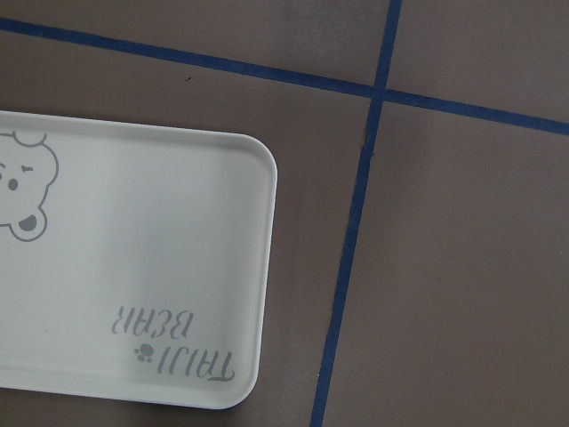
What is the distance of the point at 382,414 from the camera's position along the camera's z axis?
0.34m

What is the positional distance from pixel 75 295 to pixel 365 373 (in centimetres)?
25.0

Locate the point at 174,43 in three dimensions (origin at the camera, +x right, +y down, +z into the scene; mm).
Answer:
(-93, -142, 345)

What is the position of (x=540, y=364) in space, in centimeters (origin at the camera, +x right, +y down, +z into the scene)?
(21.4, 12.8, 34.4)

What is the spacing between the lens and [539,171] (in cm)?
34.6

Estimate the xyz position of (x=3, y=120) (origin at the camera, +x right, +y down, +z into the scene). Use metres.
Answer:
(-0.234, -0.076, 0.339)

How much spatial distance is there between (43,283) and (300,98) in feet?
0.87

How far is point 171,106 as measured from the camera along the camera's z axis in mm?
344

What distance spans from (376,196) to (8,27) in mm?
340

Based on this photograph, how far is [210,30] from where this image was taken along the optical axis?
1.133 ft

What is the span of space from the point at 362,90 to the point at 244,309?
0.21 meters

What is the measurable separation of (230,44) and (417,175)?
0.628 ft

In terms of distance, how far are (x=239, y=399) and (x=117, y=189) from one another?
20.0cm

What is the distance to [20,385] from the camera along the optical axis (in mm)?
334

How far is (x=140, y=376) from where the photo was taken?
1.116ft

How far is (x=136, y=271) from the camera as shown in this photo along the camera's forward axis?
34.1cm

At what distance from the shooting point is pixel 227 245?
1.120ft

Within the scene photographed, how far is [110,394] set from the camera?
33.6cm
